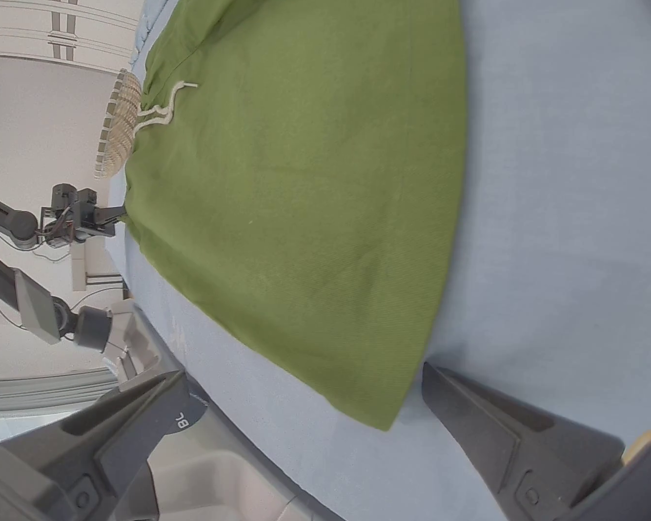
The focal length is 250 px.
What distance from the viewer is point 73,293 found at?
86.41 inches

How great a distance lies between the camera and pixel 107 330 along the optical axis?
35.8 centimetres

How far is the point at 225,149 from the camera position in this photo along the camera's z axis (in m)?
0.167

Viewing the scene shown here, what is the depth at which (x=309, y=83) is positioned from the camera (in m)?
0.118

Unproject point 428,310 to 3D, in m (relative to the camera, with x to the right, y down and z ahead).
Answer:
(0.036, 0.018, 0.086)

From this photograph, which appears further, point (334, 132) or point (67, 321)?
point (67, 321)

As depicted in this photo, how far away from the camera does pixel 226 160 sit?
16.6 centimetres

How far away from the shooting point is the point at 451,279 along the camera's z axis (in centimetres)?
8.1

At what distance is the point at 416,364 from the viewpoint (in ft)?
0.289

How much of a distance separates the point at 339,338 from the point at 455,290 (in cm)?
5.3

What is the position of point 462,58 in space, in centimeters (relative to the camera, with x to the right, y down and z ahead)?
(5.2, -7.2, 7.1)

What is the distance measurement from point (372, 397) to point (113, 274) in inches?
150.50

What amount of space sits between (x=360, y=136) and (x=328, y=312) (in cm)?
7.8

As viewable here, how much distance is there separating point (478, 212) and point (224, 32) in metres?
0.280

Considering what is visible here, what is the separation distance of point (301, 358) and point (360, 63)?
5.67 inches

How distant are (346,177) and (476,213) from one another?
0.055 meters

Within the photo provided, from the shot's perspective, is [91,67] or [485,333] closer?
[485,333]

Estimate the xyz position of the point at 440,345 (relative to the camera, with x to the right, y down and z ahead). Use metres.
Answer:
(0.040, 0.030, 0.083)

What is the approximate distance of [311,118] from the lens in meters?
0.118

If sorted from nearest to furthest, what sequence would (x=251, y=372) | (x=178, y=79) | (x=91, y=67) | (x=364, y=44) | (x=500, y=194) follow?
(x=500, y=194)
(x=364, y=44)
(x=251, y=372)
(x=178, y=79)
(x=91, y=67)

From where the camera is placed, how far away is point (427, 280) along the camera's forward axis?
86 mm

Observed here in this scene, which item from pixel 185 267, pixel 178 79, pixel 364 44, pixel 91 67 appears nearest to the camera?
pixel 364 44

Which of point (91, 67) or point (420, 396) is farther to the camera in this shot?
point (91, 67)
